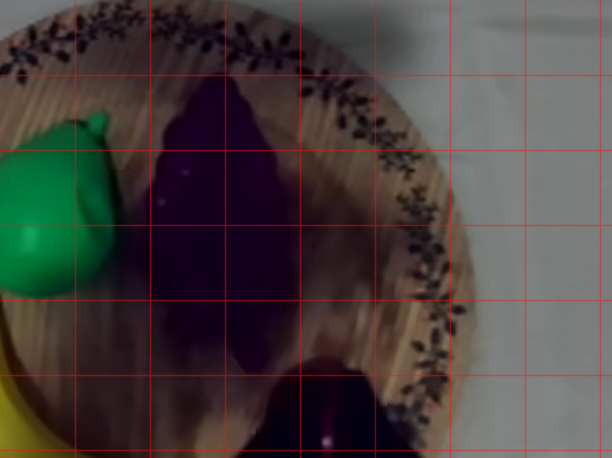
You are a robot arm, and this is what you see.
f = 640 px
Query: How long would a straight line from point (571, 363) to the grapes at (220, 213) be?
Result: 21.9 cm
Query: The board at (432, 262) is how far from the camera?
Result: 31.4 cm
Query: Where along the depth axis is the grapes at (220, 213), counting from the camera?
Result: 25.9 cm
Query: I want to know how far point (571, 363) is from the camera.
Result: 33.9 cm
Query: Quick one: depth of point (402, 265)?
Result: 31.3 cm
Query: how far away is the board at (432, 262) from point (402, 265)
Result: 1.6 cm
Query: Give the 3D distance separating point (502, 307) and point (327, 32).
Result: 17.1 cm
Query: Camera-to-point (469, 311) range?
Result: 31.5 cm
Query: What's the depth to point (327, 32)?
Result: 31.3 cm
